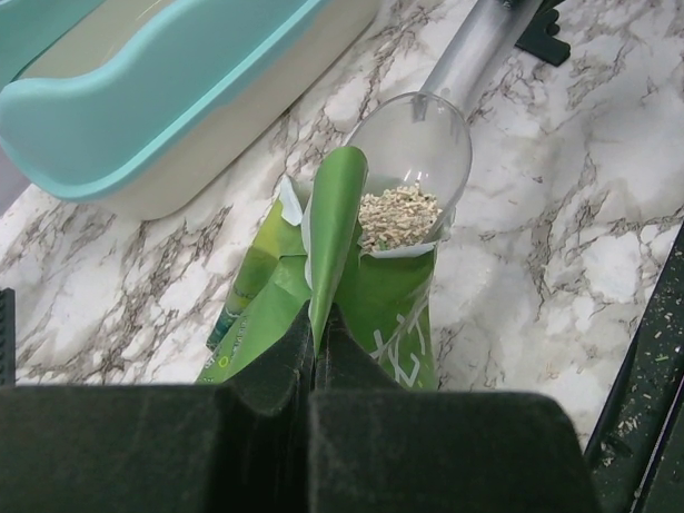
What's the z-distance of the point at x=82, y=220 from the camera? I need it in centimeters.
53.0

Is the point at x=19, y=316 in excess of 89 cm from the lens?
No

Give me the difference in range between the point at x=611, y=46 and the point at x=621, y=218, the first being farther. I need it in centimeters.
7.5

